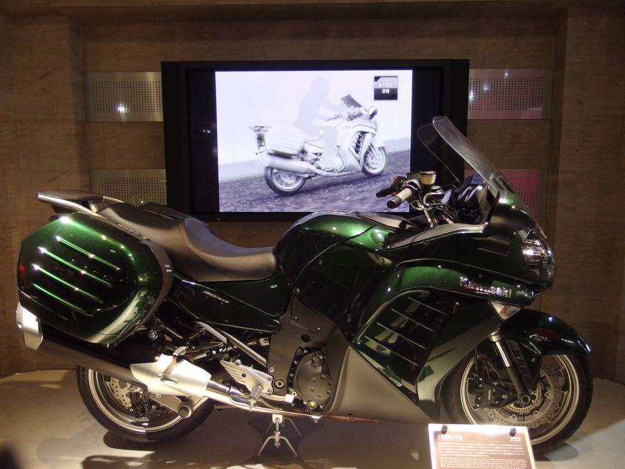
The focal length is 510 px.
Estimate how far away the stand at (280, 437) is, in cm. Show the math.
Endpoints: (272, 414), (297, 457)
Real size ≈ 21.4 cm
Apparent size = √((297 - 272)² + (457 - 414)²) = 50 px
Distance = focal length × real size / apparent size = 510 × 21.4 / 50 = 218.3 cm
